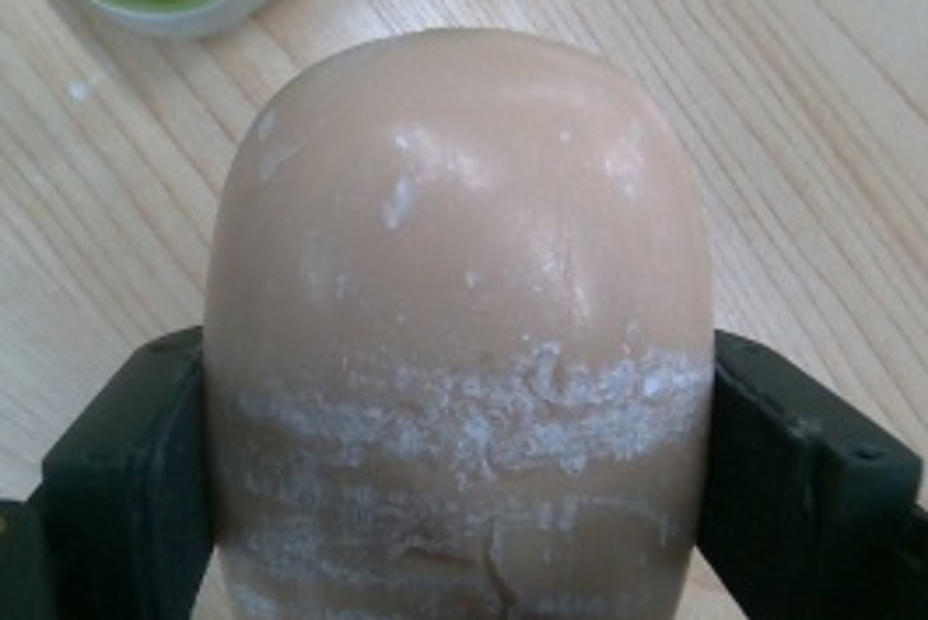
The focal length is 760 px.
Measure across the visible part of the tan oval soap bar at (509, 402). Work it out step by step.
Physical size ≈ 5.2 cm
Edge pixels: (208, 402), (705, 402)
Apparent size = 705 − 208 = 497 px
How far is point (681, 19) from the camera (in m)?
0.156
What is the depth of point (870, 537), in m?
0.069
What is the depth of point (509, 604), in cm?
7.5
